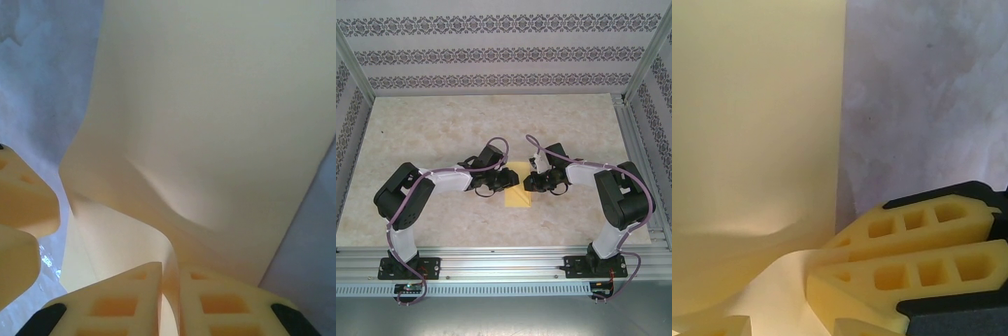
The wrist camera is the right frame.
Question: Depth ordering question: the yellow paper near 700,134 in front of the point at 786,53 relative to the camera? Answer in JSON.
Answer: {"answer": true}

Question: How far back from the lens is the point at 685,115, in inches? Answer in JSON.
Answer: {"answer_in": 3.9}

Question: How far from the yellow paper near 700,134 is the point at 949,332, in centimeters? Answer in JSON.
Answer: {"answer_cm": 8.4}

